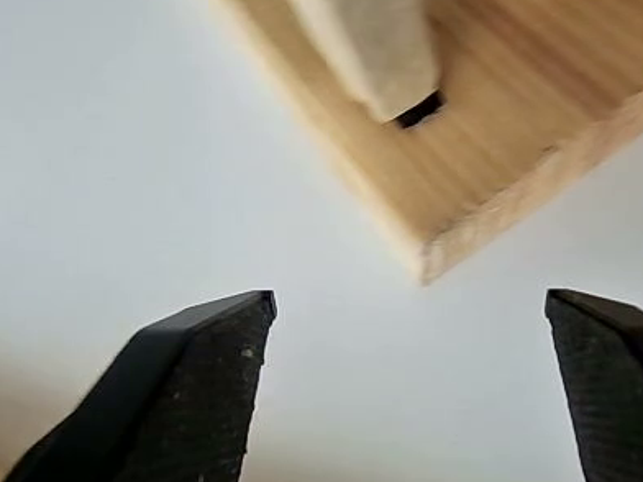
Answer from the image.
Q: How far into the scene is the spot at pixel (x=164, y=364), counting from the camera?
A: Approximately 0.067 m.
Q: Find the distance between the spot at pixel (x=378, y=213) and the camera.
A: Approximately 0.152 m.
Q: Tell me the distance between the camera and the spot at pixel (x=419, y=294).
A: Approximately 0.144 m.
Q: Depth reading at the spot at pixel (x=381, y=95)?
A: Approximately 0.151 m.
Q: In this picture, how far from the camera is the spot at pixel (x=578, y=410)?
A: Approximately 0.080 m.
